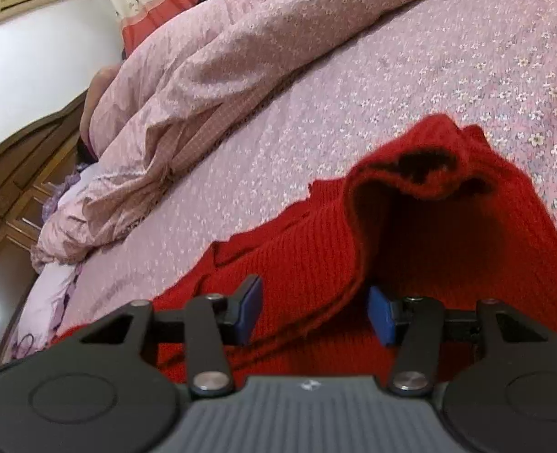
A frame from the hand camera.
what is distance of pixel (48, 155) to the camera
A. 1.53 meters
B. 0.94 meters
C. 2.51 meters
A.
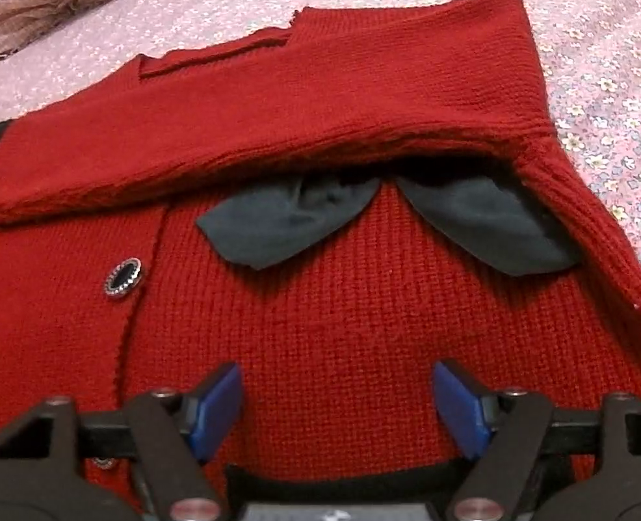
what is distance of pixel (531, 439) to the camera
A. 0.04 meters
B. 0.07 meters
B.
